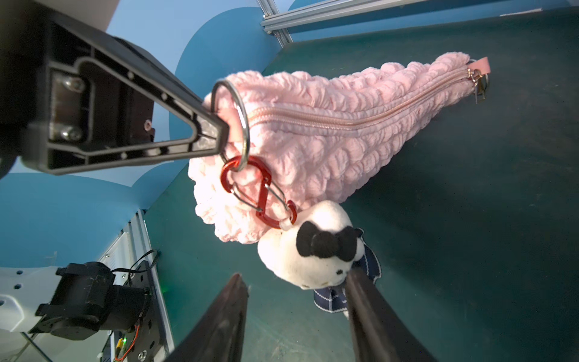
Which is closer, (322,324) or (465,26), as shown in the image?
(322,324)

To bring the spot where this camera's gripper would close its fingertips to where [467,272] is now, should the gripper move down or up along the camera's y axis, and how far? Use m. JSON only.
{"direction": "down", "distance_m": 0.044}

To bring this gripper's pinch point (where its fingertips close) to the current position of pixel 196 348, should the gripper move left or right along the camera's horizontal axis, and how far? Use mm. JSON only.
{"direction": "left", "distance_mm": 28}

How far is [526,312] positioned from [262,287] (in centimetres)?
28.2

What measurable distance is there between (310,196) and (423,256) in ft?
0.58

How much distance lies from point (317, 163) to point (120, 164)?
0.12 m

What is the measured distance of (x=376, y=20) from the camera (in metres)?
0.48

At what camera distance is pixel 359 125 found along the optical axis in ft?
0.53

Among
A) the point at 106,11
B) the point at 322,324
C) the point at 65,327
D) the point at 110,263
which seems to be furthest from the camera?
the point at 110,263

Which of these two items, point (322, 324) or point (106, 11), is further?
point (322, 324)

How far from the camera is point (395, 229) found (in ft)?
0.85

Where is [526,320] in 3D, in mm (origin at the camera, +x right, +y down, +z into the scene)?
(202, 118, 173)

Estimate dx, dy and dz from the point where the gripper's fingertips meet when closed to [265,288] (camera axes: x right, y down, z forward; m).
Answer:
(-0.035, 0.111, 0.209)

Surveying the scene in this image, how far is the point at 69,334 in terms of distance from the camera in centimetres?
31.4

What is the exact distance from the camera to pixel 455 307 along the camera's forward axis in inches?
7.76

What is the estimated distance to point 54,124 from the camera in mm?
102

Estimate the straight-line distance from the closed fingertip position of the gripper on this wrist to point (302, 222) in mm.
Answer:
41

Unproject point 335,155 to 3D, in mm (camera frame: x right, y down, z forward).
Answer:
(35, -12, 153)

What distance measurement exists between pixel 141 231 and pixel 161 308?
27.9cm

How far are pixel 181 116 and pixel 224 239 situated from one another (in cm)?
8.4

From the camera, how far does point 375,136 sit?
6.74 inches

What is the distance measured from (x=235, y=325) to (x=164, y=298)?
1.406 ft

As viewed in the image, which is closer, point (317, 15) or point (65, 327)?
point (65, 327)

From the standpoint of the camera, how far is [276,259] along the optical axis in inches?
5.08

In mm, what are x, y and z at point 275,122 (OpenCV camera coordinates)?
(-8, -28, 121)

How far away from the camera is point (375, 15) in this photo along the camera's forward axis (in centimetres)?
47.4

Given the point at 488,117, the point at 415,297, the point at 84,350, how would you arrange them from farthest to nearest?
1. the point at 84,350
2. the point at 488,117
3. the point at 415,297
